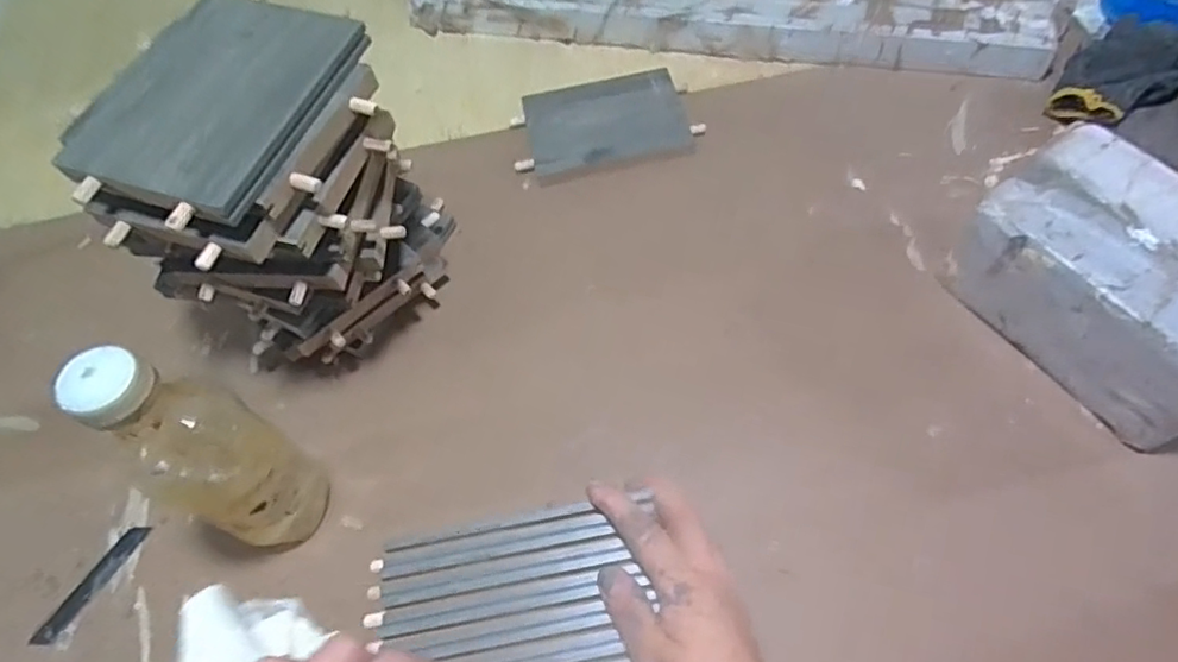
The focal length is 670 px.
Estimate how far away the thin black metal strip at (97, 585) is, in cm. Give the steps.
Edges: (145, 525), (38, 645)
Physical size ≈ 11.9 cm
Size in the image = √((145 − 38)² + (645 − 525)²) = 161 px
Depth = focal length × physical size / size in the image = 670 × 11.9 / 161 = 49.5 cm
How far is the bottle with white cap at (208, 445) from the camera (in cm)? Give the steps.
Edges: (53, 381), (327, 509)
Physical size ≈ 18.8 cm
Size in the image = √((327 − 53)² + (509 − 381)²) = 302 px
Depth = focal length × physical size / size in the image = 670 × 18.8 / 302 = 41.7 cm
